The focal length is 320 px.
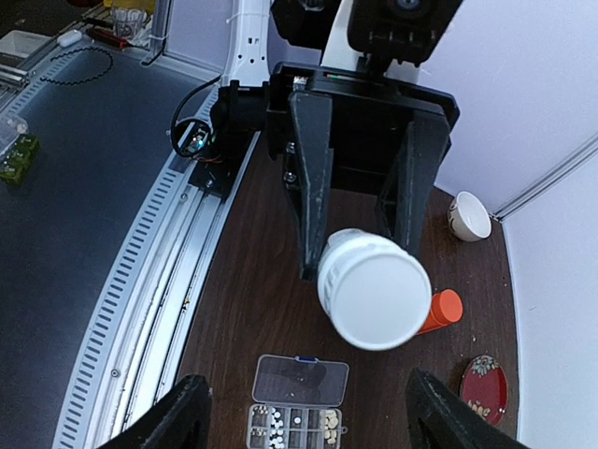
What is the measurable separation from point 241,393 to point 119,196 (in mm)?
330

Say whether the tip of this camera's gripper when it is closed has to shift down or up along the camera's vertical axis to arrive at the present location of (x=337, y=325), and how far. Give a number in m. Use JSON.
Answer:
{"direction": "up", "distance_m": 0.027}

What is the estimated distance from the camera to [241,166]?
1.757 ft

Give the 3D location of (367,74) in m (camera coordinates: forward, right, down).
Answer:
(0.149, 0.033, -0.076)

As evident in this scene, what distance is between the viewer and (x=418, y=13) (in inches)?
3.48

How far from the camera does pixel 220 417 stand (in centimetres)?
33.9

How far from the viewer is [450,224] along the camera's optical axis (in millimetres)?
650

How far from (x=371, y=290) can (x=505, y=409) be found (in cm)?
70.1

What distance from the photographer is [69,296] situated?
1.080 feet

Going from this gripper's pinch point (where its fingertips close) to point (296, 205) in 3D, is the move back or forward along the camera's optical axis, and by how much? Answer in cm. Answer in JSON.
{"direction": "forward", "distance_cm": 6.7}

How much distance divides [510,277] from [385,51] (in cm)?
80.3

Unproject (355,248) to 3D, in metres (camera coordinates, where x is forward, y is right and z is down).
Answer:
(0.089, 0.015, 0.007)

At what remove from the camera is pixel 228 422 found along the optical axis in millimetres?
340

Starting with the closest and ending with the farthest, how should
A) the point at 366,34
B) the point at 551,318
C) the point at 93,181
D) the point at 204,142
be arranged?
the point at 366,34 < the point at 93,181 < the point at 204,142 < the point at 551,318

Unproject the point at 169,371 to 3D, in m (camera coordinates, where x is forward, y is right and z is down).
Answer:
(0.343, -0.168, 0.187)

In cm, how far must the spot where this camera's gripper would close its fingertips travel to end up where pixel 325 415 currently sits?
36.1

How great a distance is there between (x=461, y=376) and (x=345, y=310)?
22.66 inches

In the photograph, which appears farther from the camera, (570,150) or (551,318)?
(570,150)

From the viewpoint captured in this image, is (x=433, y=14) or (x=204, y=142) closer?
(x=433, y=14)

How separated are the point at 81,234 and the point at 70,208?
0.048 m

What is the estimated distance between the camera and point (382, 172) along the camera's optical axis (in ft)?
0.570

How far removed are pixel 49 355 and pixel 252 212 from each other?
370 mm

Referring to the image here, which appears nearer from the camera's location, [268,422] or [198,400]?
[198,400]

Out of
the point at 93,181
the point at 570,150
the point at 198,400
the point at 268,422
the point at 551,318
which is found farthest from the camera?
the point at 570,150

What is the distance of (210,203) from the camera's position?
0.478 m

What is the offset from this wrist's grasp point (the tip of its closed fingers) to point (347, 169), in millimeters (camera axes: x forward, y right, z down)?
(82, 23, -84)

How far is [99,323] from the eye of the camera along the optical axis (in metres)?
0.333
